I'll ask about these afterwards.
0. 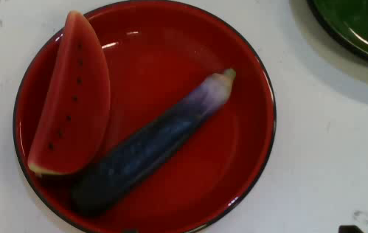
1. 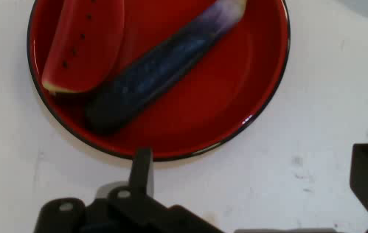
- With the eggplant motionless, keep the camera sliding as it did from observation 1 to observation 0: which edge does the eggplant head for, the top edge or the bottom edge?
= the bottom edge
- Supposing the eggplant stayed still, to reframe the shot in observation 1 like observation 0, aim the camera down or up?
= up
